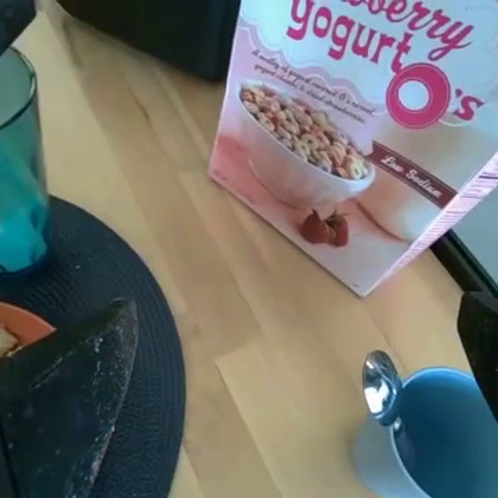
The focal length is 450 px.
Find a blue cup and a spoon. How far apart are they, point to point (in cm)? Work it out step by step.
Blue cup: pixel (444, 458), depth ≈ 27.4 cm
Spoon: pixel (382, 382), depth ≈ 23.5 cm
Offset in the image plane ≈ 7.9 cm
Depth offset = 27.4 - 23.5 = 3.9 cm
Distance = √(offset in the image plane² + depth offset²) = √(7.9² + 3.9²) = 8.8 cm
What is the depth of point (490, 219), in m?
1.632
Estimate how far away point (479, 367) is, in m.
0.098
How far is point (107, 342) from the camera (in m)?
0.089
